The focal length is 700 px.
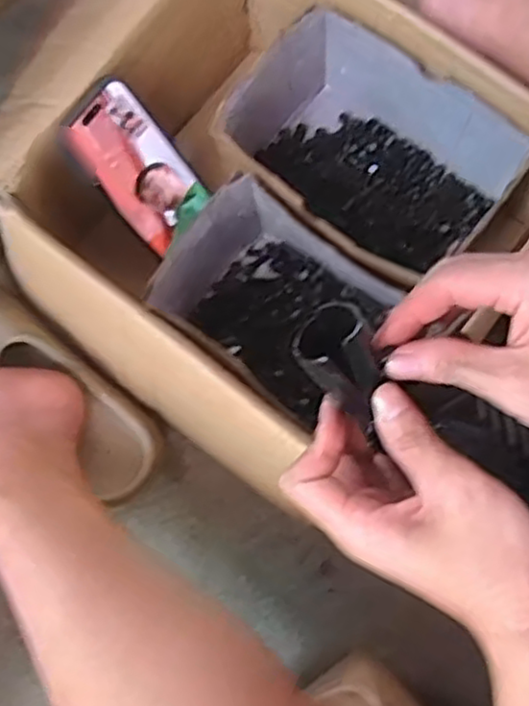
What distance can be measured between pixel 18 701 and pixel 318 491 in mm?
347

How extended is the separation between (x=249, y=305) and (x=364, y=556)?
0.978 feet

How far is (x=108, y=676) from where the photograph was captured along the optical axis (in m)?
0.379

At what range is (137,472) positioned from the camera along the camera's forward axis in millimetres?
534

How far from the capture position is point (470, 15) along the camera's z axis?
21.49 inches

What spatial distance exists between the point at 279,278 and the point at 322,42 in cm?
19.1

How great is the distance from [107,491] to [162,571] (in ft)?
0.360

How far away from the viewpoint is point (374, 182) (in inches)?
23.64

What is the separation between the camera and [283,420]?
442 millimetres

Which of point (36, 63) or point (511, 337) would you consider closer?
point (511, 337)

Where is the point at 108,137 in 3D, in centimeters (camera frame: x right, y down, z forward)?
(-11.4, -15.8, 51.8)

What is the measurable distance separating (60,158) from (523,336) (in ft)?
1.156

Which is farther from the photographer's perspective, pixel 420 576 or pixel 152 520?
pixel 152 520

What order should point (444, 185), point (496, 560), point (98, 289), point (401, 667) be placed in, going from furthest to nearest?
point (444, 185)
point (401, 667)
point (98, 289)
point (496, 560)

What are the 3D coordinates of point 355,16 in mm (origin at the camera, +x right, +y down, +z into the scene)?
(71, -259, 537)

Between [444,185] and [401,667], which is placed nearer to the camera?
[401,667]

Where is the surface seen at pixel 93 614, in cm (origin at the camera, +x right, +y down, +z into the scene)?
(-9.8, 15.1, 40.4)

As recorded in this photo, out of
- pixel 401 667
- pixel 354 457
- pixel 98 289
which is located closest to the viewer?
pixel 354 457

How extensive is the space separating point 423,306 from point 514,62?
320 millimetres

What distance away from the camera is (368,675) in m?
0.441

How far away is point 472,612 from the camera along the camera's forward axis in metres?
0.303

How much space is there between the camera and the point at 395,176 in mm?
602

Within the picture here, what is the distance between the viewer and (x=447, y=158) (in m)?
0.593
